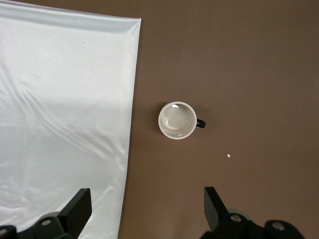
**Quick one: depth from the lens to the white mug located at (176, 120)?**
Around 55.9 cm

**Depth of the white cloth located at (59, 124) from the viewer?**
Around 55.9 cm

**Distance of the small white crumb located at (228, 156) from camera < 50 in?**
Yep

